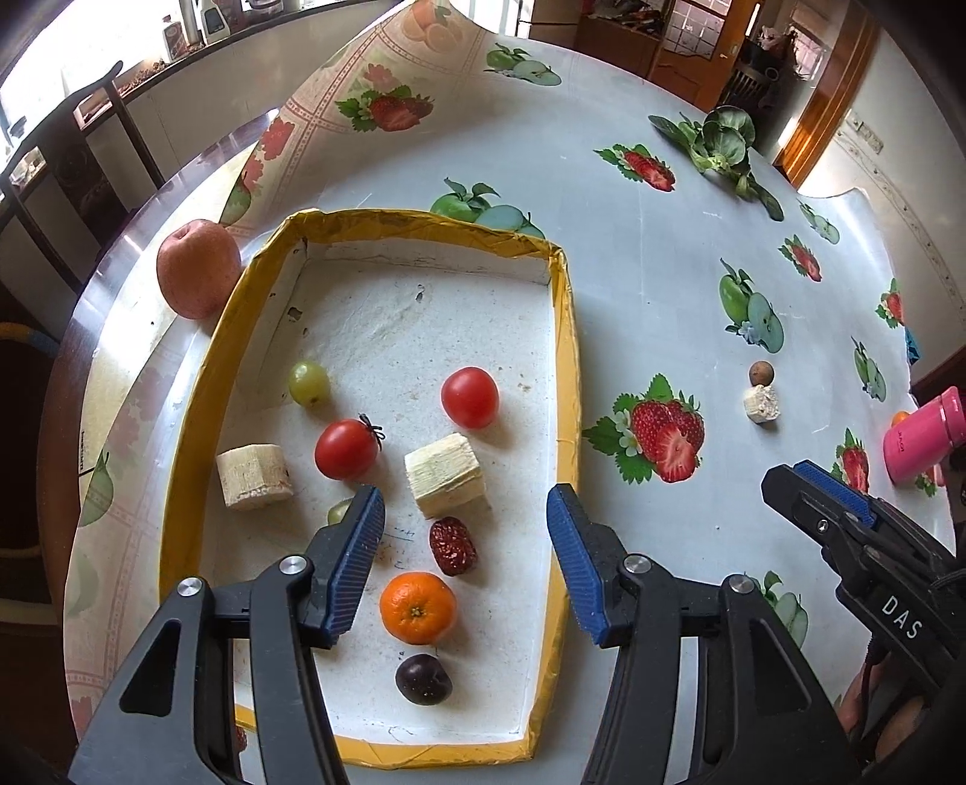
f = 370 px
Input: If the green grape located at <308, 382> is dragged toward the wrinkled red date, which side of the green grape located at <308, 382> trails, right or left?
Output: Left
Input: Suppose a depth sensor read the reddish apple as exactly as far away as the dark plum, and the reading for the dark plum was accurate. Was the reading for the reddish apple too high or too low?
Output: Too low
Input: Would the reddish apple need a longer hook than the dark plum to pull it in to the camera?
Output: Yes
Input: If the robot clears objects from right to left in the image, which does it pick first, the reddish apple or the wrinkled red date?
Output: The wrinkled red date
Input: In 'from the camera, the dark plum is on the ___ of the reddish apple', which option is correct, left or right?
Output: Right
